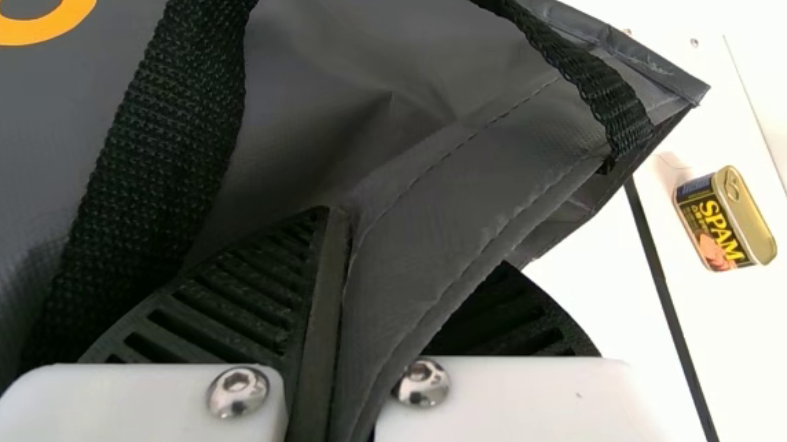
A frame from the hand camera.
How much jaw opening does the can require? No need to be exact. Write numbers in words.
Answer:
seven centimetres
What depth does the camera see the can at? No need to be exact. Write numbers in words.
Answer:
fifty centimetres
